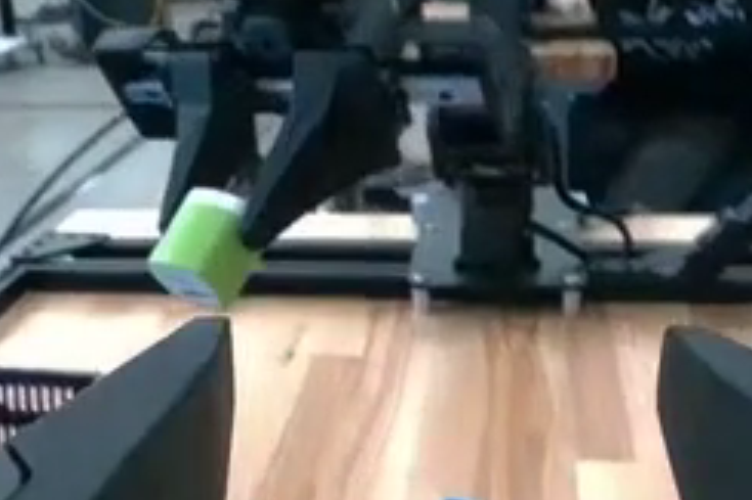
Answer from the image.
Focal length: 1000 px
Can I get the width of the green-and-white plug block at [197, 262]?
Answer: Best guess: 0.035 m.
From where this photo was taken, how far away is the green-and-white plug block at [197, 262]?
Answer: Roughly 0.356 m.
